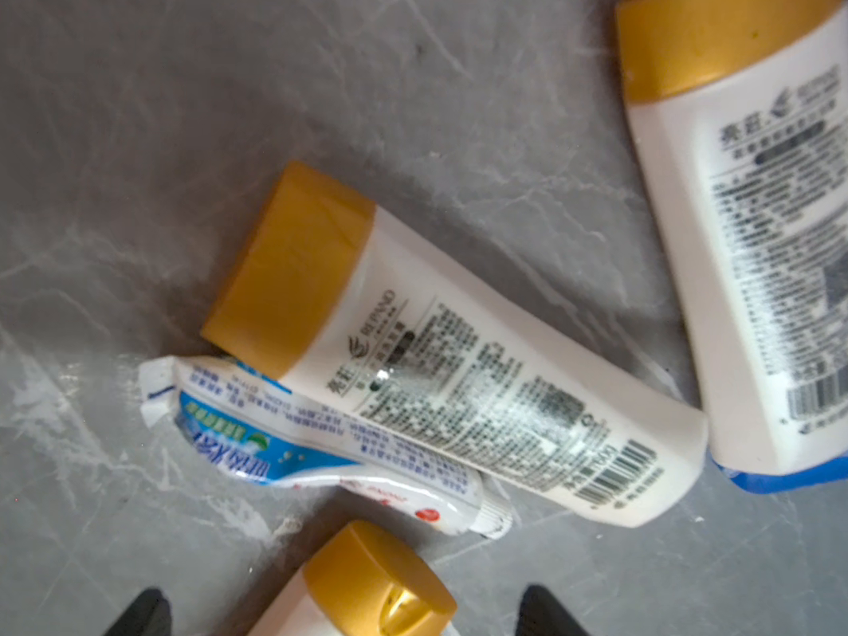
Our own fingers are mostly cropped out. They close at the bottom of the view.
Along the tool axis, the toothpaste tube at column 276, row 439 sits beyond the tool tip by 33 mm.
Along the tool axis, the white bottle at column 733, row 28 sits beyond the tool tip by 45 mm.
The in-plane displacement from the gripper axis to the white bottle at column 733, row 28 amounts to 69 mm right and 88 mm up.
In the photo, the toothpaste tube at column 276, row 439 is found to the left of the gripper.
